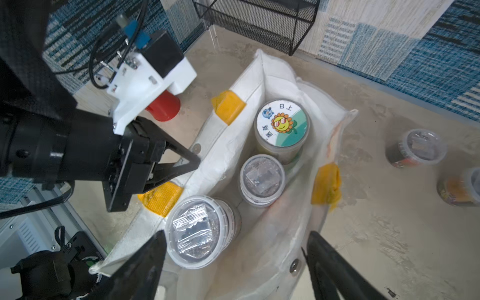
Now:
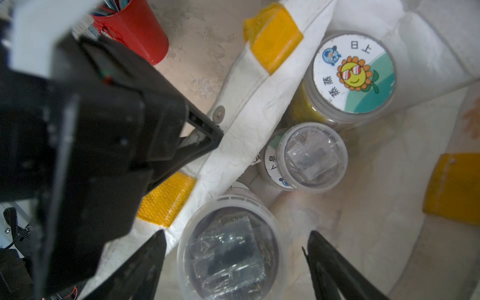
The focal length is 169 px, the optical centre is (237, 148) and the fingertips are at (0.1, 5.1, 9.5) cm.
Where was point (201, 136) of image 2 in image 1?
[185, 161]
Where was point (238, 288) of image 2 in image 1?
[196, 246]
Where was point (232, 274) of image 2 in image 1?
[194, 238]
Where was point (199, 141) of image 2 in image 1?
[184, 164]
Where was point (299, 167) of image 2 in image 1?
[254, 184]
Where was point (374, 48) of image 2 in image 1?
[294, 107]
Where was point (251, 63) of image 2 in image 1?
[216, 119]
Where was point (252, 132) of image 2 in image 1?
[220, 158]
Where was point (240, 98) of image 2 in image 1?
[211, 139]
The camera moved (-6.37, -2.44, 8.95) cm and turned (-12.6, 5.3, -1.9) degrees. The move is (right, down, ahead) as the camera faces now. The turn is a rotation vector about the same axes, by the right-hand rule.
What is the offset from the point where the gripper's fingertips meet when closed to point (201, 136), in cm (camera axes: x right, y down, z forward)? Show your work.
Same point in image 1: (185, 161)
Lens distortion: small
With the camera's turn undone = (185, 161) rotated by (12.6, -5.3, 1.9) degrees = (167, 121)
Parallax in x = 167 − 201 = -34 px
Pixels from centre = 167 − 237 = -70 px
Depth = (focal length × move right − pixels from centre × move ahead) / parallax = (169 × (-6.37) − (-70) × 8.95) / (-34) = (-1076.53 − (-626.5)) / (-34) = -450.03 / (-34) = 13.2 cm
Right of the camera = (x − centre x) × depth / focal length = (201 − 237) × 13.2 / 169 = -2.8 cm
Down from the camera = (y − centre y) × depth / focal length = (136 − 148) × 13.2 / 169 = -0.9 cm
Offset = (right, down, depth) − fingertips = (-2.8, -0.9, 13.2) − (0.1, 5.1, 9.5) = (-2.9, -6.0, 3.7) cm
Between the fingers? no
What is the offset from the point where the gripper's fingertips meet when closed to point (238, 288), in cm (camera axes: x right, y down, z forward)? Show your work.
Same point in image 1: (196, 246)
Lens distortion: small
With the camera's turn undone = (196, 246) rotated by (12.6, -5.3, 1.9) degrees = (181, 202)
Parallax in y = 202 − 288 = -86 px
Pixels from centre = 202 − 148 = 54 px
Depth = (focal length × move down − pixels from centre × move ahead) / parallax = (169 × (-2.44) − 54 × 8.95) / (-86) = (-412.36 − 483.3) / (-86) = -895.66 / (-86) = 10.4 cm
Right of the camera ≈ 0.1 cm
Down from the camera ≈ 8.1 cm
Offset = (right, down, depth) − fingertips = (0.1, 8.1, 10.4) − (0.1, 5.1, 9.5) = (0.0, 3.0, 0.9) cm
Between the fingers? no
